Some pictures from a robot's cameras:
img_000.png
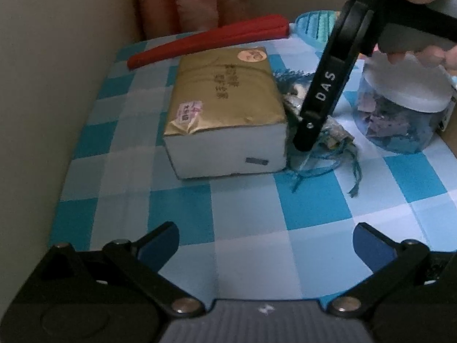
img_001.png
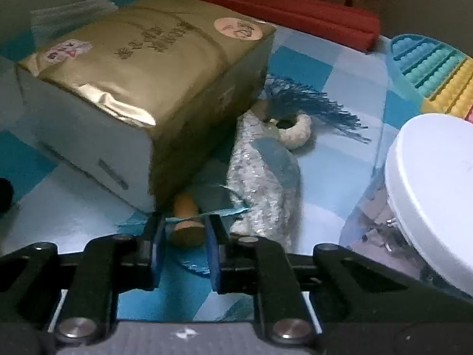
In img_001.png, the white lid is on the right.
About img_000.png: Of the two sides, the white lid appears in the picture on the right.
